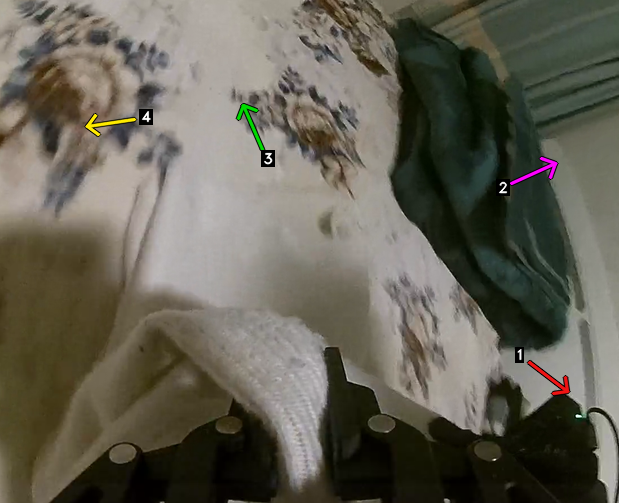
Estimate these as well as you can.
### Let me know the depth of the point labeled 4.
20.2 cm

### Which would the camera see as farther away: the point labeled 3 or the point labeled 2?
The point labeled 2

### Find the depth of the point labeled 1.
82.3 cm

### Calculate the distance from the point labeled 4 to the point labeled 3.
18.1 cm

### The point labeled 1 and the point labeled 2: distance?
101.9 cm

